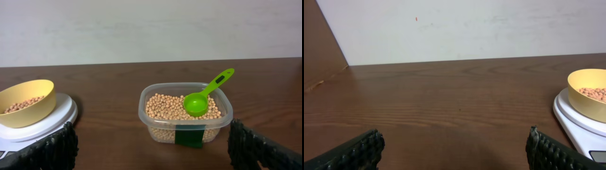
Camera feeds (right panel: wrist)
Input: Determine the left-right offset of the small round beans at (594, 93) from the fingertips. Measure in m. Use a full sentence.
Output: The TCP must translate sideways to align with the small round beans at (594, 93), by 0.264m to the right.
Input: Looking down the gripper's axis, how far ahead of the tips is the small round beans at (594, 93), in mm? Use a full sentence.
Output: Measured along the approach axis, the fingertips are short of the small round beans at (594, 93) by 181mm.
